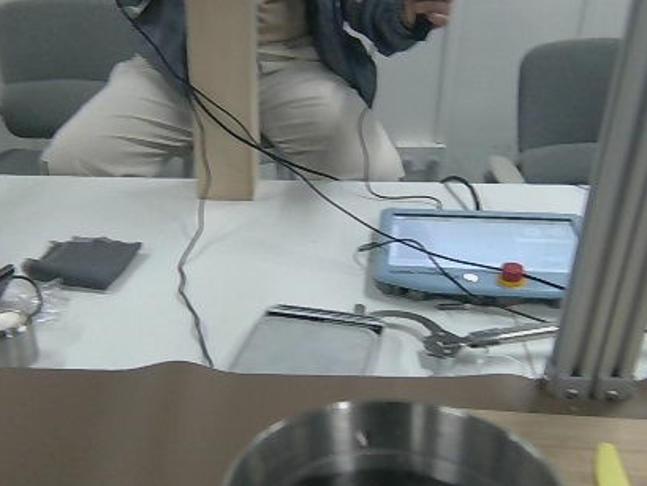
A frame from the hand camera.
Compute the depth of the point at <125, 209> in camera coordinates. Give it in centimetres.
The point at <125, 209> sits about 117.7 cm away.
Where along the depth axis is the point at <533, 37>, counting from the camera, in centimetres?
Close to 233.9 cm.
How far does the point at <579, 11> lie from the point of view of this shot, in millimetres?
Roughly 2300 mm.
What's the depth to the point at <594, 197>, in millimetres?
It's 522 mm away.
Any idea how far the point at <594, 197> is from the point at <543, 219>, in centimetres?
It comes to 57.7 cm.
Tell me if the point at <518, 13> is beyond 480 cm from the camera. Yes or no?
no
